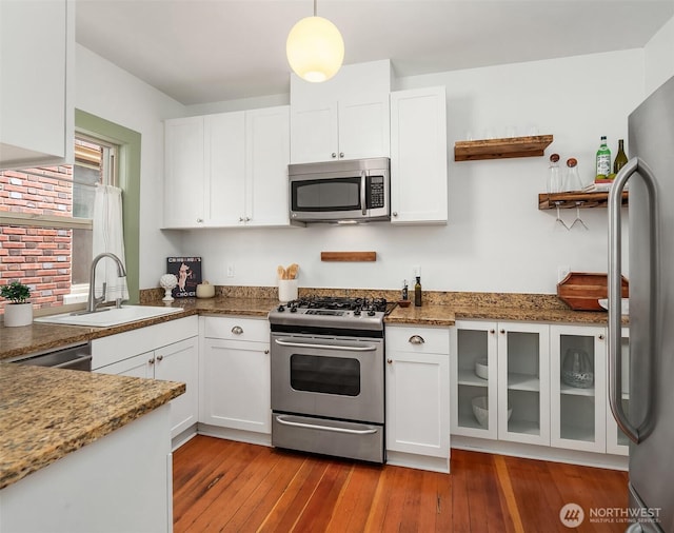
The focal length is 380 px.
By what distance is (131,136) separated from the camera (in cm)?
285

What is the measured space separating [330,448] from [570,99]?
111 inches

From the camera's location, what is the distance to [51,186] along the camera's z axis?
2352 mm

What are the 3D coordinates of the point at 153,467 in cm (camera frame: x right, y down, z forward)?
(-44, 48, 91)

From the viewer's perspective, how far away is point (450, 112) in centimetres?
282

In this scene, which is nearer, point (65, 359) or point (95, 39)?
point (65, 359)

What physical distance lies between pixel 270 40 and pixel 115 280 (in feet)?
6.42

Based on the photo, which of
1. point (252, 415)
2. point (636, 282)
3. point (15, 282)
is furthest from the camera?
point (252, 415)

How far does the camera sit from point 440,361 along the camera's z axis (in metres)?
2.21

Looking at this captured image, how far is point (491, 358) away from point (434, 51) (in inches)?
80.9

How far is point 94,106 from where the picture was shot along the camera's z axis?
8.40 ft

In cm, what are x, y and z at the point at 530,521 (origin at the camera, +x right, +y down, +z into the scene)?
(92, 122, 181)

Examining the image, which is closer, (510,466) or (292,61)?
(292,61)

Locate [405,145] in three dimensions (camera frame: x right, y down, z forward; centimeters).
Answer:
(47, -82, 257)

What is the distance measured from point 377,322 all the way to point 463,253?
100 centimetres

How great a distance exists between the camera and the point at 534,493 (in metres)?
2.03

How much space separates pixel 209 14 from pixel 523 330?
8.56 ft

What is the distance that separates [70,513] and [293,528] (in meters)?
1.34

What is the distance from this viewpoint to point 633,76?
2.52 meters

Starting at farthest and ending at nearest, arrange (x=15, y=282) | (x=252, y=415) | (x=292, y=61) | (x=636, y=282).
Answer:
(x=252, y=415) > (x=15, y=282) > (x=292, y=61) > (x=636, y=282)

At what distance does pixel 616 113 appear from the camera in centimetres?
254

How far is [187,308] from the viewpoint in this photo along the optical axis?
2.67m

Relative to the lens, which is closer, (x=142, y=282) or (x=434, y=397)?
(x=434, y=397)
